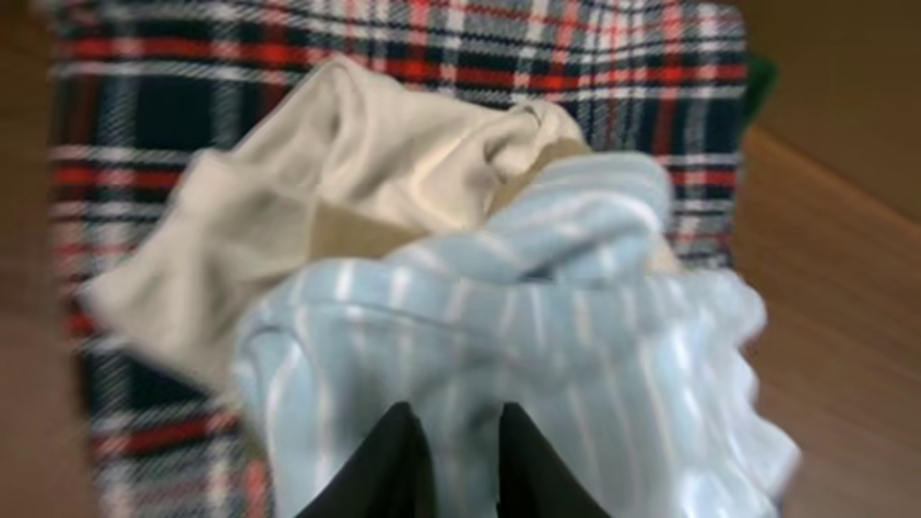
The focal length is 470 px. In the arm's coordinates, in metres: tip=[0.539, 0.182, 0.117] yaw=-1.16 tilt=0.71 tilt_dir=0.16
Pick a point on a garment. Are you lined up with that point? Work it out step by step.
Garment: at (622, 403)
Going straight down, the gripper lands at: (456, 425)
Gap right in the picture ≈ 0.038 m
Gap up in the picture ≈ 0.004 m
Picture right, in the arm's axes = (cos(yaw), sin(yaw)) = (cos(-1.16), sin(-1.16)) = (0.399, -0.917)
Picture up, in the arm's axes = (-sin(yaw), cos(yaw)) = (0.917, 0.399)
Move = gap right × picture right + gap up × picture up = 0.038 × (0.399, -0.917) + 0.004 × (0.917, 0.399) = (0.019, -0.033) m
Target = tip + move = (0.539, 0.182) + (0.019, -0.033) = (0.558, 0.149) m
Distance to move = √(0.019² + (-0.033)²) = 0.038 m
Lined up (within 0.02 m)? 0.038 ≥ 0.02, so no
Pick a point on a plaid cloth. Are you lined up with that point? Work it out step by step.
Plaid cloth: at (177, 69)
Going straight down, the gripper lands at: (456, 425)
Gap right in the picture ≈ -0.071 m
Gap up in the picture ≈ 0.087 m
Picture right, in the arm's axes = (cos(yaw), sin(yaw)) = (cos(-1.16), sin(-1.16)) = (0.399, -0.917)
Picture up, in the arm's axes = (-sin(yaw), cos(yaw)) = (0.917, 0.399)
Move = gap right × picture right + gap up × picture up = -0.071 × (0.399, -0.917) + 0.087 × (0.917, 0.399) = (0.051, 0.100) m
Target = tip + move = (0.539, 0.182) + (0.051, 0.100) = (0.590, 0.282) m
Distance to move = √(0.051² + 0.100²) = 0.112 m
Lined up (within 0.02 m)? 0.112 ≥ 0.02, so no
